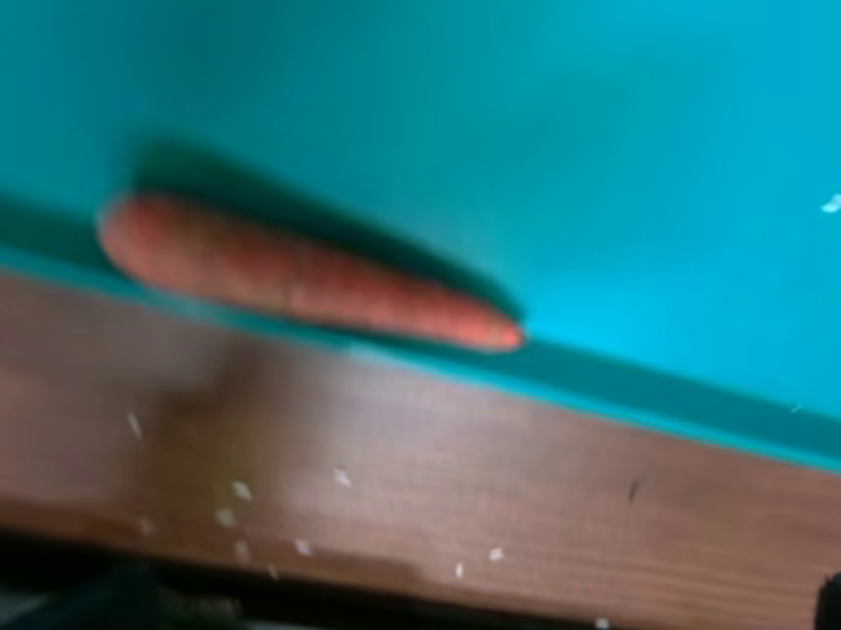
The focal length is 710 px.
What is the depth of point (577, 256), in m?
0.230
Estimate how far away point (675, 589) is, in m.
0.335
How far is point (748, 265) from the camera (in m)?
0.236
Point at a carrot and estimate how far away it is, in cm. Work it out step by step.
Position in the image: (193, 252)
Edges: (100, 225), (524, 338)
Apparent span = √((524 - 100)² + (338 - 225)²) = 439 px
True span ≈ 12.8 cm
Distance = focal length × true span / apparent span = 710 × 12.8 / 439 = 20.7 cm
